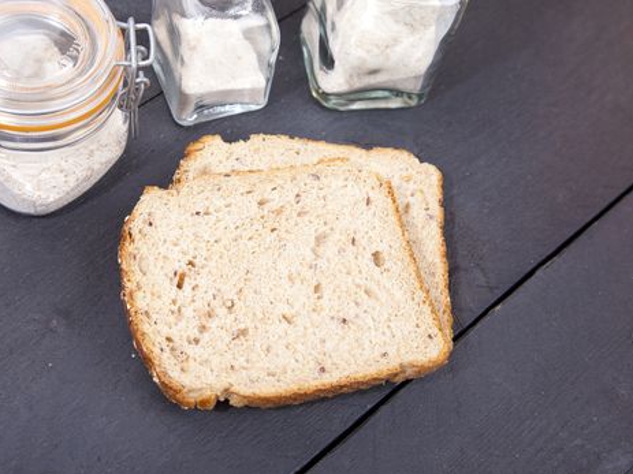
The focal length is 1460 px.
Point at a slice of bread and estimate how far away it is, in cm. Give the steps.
Location: (275, 288)
Opposite edges: (122, 277), (428, 299)
Span in pixels = sqrt((428 - 122)**2 + (299 - 277)**2) = 307 px
Real span ~ 12.0 cm
Depth = focal length * real span / span in pixels = 1460 * 12.0 / 307 = 57.1 cm
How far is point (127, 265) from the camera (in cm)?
56.8
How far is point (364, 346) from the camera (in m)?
0.57
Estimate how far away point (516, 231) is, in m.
0.63
